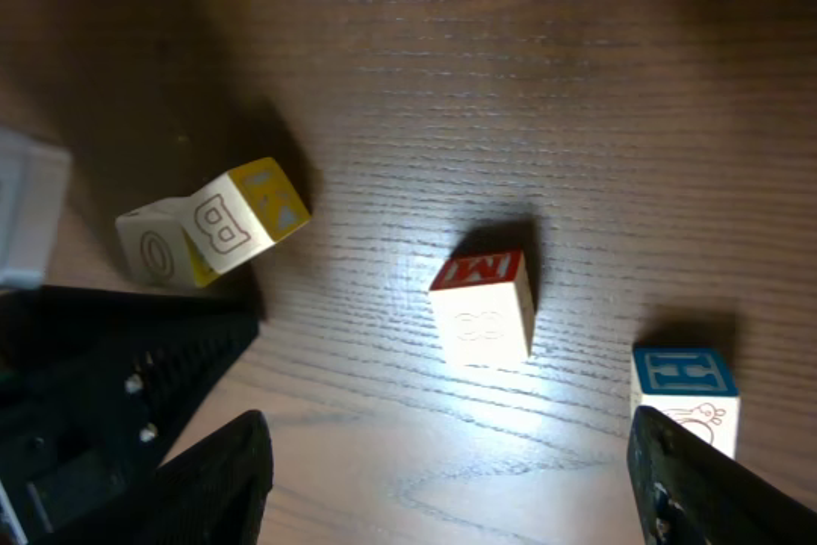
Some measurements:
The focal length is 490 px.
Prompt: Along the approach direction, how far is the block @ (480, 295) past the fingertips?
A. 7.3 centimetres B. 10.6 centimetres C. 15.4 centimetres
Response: A

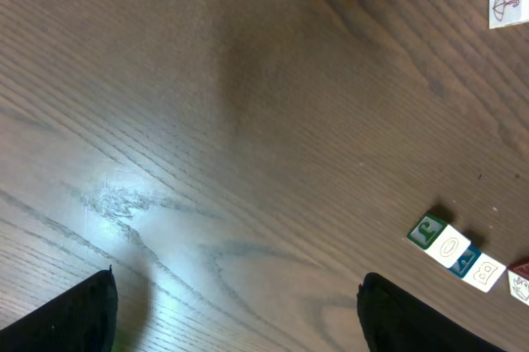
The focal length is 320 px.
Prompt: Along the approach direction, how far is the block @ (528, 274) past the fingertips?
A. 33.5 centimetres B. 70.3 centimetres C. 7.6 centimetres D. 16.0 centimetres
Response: D

